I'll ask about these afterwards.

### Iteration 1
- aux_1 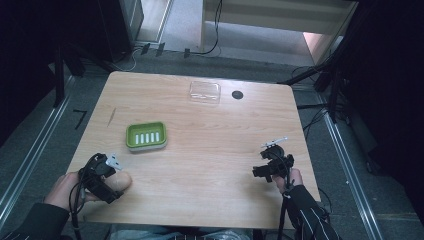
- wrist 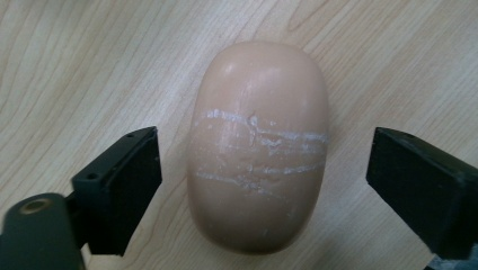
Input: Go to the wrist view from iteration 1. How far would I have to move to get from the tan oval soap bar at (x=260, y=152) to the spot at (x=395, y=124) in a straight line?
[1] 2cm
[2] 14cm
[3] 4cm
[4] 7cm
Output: 4
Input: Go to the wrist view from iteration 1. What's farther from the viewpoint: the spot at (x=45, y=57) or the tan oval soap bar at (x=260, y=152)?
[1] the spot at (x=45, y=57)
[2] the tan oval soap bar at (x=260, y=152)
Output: 1

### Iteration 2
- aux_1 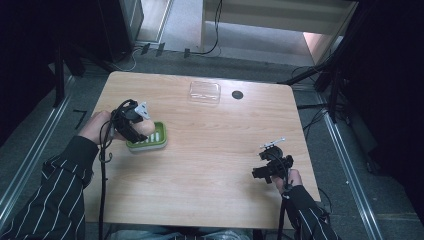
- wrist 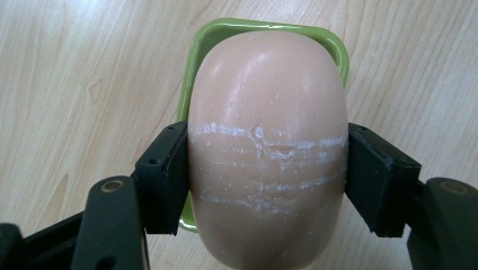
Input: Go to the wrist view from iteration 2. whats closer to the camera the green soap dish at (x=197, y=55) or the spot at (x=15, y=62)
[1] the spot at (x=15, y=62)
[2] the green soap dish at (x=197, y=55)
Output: 2
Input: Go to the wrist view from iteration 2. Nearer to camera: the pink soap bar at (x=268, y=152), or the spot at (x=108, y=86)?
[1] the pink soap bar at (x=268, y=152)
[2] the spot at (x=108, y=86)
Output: 1
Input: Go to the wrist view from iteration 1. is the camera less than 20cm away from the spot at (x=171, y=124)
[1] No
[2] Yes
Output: 2
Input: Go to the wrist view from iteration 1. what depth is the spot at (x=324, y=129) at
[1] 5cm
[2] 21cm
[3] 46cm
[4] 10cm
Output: 4
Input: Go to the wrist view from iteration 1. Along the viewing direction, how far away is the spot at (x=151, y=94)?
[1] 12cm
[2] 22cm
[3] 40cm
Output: 1
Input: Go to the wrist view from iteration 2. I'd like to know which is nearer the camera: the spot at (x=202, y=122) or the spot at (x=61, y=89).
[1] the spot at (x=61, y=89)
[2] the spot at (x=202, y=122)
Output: 2
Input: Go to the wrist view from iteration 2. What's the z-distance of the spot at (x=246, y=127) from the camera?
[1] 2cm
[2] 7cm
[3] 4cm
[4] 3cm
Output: 2
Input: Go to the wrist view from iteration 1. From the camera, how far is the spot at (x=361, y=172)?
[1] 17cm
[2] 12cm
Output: 2
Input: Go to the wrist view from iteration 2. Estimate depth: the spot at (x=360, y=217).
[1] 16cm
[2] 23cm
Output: 1
